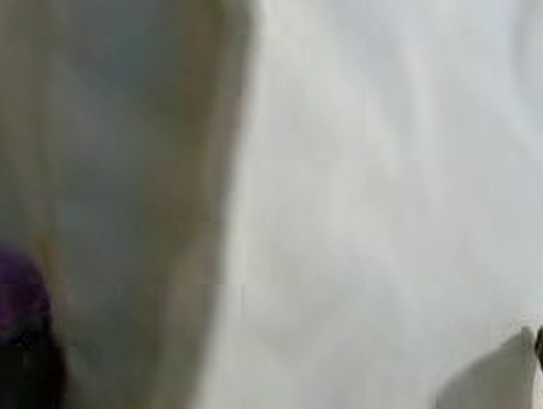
Q1. the depth at pixel column 98, row 388?
A1. Looks like 3.2 in.

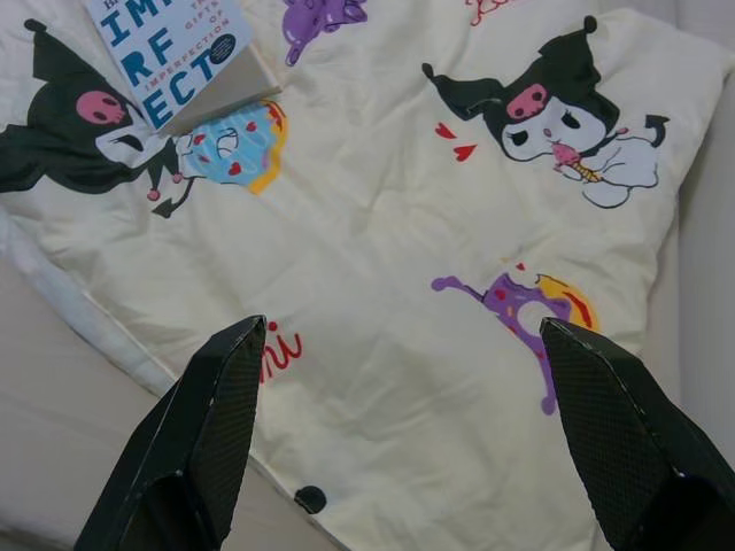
Q2. the depth at pixel column 310, row 456?
A2. Looks like 12.6 in.

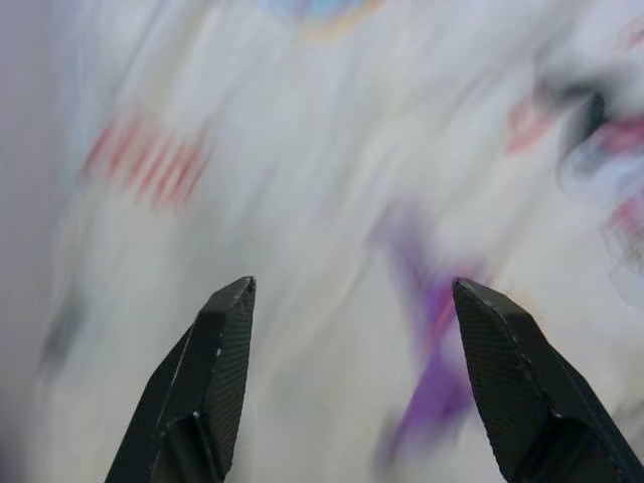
Q3. the depth at pixel column 284, row 194?
A3. Looks like 10.6 in.

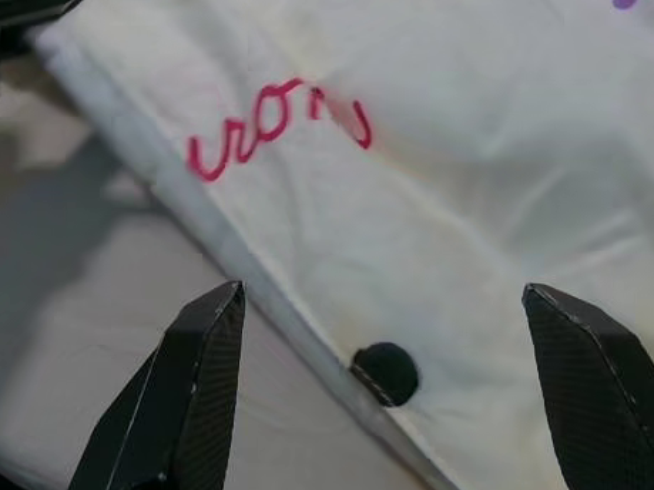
Q4. the depth at pixel column 452, row 101?
A4. Looks like 8.8 in.

